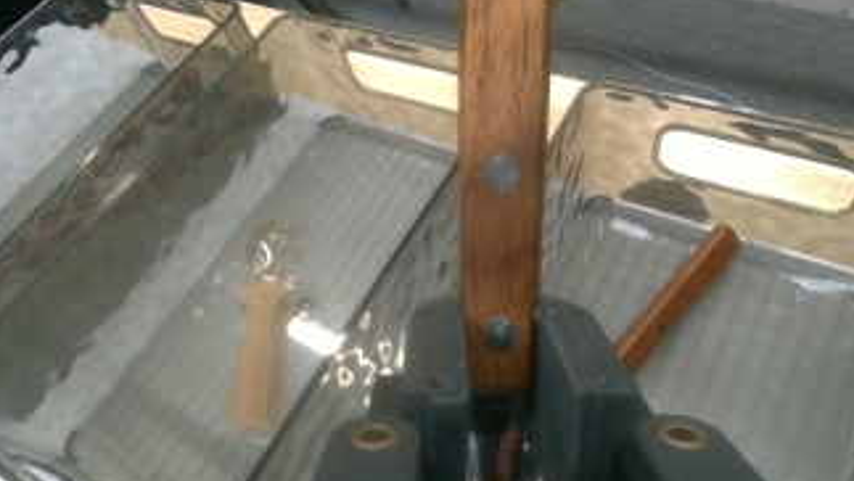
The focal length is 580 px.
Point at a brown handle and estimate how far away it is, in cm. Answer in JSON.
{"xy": [506, 14], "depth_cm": 7.5}
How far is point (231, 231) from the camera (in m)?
0.35
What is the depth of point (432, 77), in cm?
31.1
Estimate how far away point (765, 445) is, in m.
0.24
